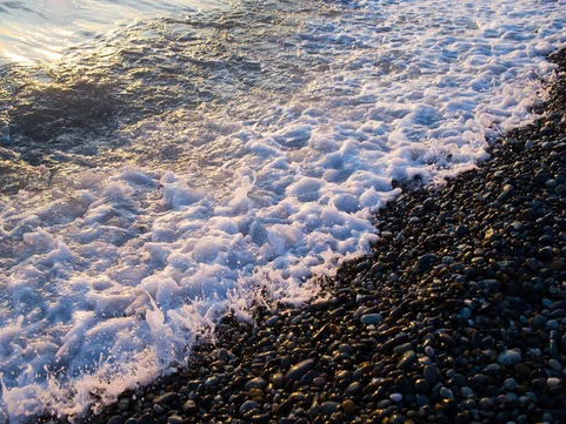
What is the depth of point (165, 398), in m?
3.81
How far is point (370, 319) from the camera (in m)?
3.97
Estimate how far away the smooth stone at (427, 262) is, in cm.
444.1
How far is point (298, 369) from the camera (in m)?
3.69
